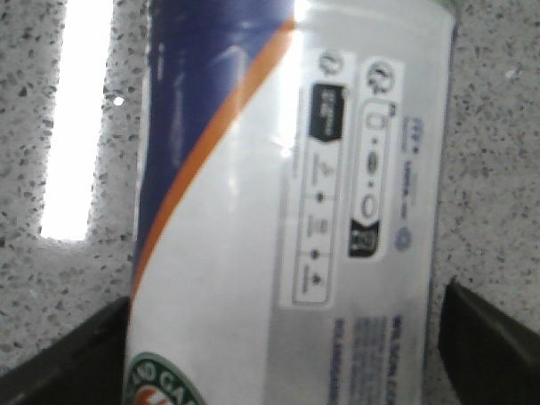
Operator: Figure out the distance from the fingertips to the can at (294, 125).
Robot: 6.1 centimeters.
